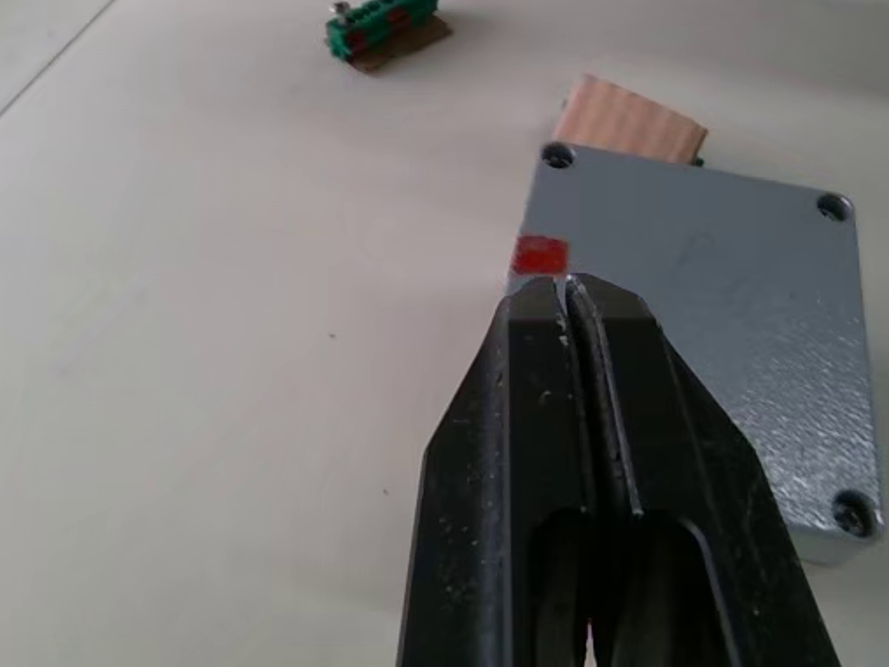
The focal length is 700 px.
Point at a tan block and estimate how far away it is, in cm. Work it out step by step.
Pixel: (637, 121)
Edges: (566, 105), (698, 153)
Size in pixels = √((698 - 566)² + (153 - 105)²) = 140 px
True size ≈ 4.4 cm
Depth = focal length · true size / size in pixels = 700 · 4.4 / 140 = 22.0 cm
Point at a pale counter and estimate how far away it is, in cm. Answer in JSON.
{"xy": [161, 282], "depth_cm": 20.4}
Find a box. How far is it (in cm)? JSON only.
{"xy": [704, 335], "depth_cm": 13.9}
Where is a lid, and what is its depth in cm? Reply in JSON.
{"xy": [730, 286], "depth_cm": 14.6}
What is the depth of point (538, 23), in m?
0.27
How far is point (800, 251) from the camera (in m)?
0.15
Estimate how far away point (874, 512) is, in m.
0.12
